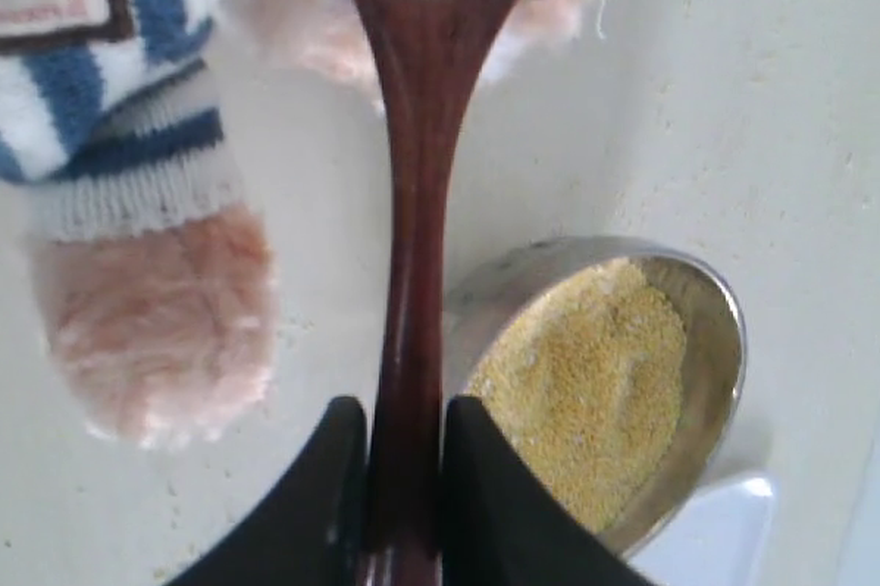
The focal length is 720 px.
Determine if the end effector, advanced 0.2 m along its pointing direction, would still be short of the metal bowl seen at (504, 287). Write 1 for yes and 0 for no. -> 0
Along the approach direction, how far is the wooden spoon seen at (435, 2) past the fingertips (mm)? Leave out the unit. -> 16
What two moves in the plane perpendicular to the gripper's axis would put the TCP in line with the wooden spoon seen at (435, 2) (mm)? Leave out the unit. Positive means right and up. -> (5, 70)
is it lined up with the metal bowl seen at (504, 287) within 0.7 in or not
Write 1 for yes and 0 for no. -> 0
